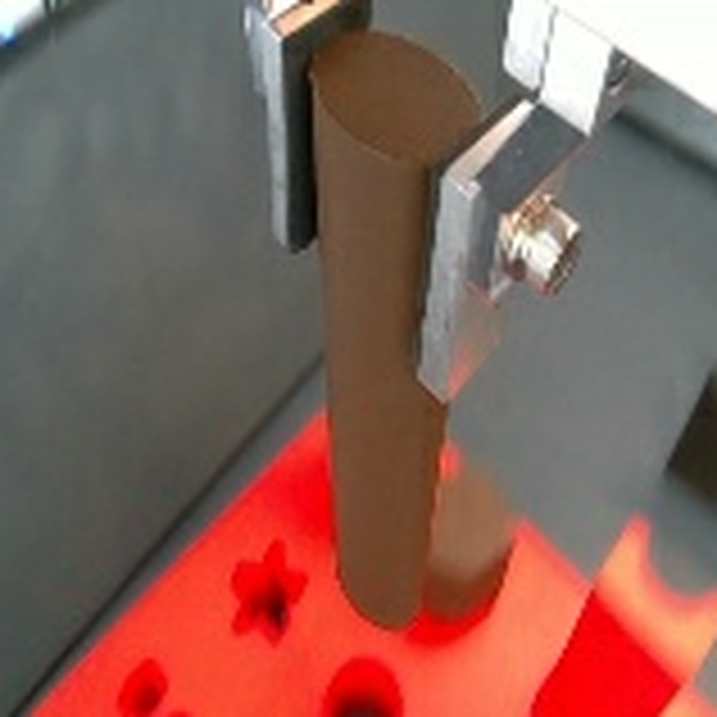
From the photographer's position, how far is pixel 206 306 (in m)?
0.439

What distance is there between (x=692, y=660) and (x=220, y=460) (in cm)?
28.9

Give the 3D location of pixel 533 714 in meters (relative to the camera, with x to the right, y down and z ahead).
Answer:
(0.081, 0.124, 0.324)

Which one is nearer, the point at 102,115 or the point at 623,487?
the point at 102,115

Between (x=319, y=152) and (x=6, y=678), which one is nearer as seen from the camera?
(x=319, y=152)

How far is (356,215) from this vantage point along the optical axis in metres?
0.134

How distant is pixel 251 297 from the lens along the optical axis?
1.501 ft

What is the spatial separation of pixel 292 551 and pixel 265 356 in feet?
0.414

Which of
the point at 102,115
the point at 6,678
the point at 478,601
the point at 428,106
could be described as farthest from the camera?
the point at 102,115

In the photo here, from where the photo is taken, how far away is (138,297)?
415 millimetres

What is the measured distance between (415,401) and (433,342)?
0.031 meters

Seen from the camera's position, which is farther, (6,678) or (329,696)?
(6,678)

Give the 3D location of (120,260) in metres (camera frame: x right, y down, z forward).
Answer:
(-0.138, -0.042, 0.410)

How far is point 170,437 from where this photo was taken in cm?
42.4

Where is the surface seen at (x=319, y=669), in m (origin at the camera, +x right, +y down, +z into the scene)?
(-0.019, 0.113, 0.336)

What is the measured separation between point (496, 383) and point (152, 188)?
0.792ft

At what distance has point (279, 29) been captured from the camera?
133 mm

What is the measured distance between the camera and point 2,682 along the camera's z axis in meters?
0.365

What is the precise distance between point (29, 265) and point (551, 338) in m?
0.338

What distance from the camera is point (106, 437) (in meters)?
0.401

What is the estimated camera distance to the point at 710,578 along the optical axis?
0.415 meters

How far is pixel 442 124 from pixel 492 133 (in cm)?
1.7

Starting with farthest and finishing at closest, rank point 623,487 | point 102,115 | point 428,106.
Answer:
point 623,487, point 102,115, point 428,106
